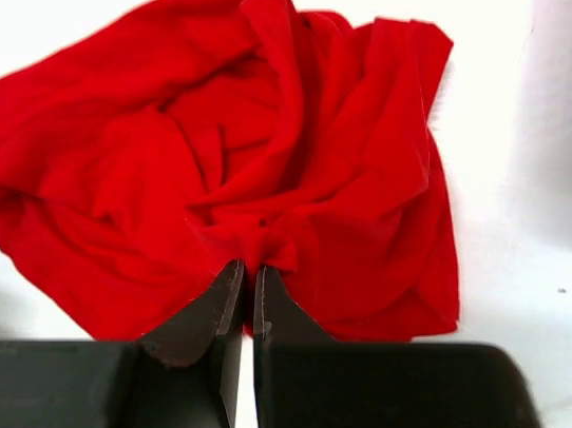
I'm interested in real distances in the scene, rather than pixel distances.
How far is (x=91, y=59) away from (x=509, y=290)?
0.32m

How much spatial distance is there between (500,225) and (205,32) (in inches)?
9.06

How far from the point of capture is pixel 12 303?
0.36 meters

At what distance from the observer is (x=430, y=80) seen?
0.845ft

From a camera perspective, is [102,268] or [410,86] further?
[102,268]

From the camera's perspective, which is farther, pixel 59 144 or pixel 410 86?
pixel 59 144

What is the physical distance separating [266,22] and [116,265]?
0.20 meters

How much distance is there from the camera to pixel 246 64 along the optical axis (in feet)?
0.95

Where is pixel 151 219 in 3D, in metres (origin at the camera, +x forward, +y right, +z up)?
(0.300, -0.099, -0.004)

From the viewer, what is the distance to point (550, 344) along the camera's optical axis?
25.4 centimetres

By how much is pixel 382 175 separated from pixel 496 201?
0.278 feet

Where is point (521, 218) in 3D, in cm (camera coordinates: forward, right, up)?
(26.0, 14.5, -0.3)

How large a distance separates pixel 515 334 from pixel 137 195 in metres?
0.27

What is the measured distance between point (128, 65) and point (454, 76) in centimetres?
22.1

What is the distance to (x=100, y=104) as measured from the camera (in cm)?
29.3

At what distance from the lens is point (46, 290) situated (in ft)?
1.06

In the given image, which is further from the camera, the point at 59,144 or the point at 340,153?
the point at 59,144

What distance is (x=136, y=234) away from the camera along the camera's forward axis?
0.30 m

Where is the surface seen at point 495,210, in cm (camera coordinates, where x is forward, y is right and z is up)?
(26.3, 13.1, 0.2)

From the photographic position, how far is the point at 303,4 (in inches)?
11.70

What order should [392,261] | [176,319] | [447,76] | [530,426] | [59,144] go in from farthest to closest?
[59,144] > [447,76] > [392,261] > [176,319] > [530,426]

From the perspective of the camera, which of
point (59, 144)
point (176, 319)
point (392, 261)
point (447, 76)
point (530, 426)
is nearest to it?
point (530, 426)

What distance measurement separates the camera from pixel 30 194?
12.31 inches
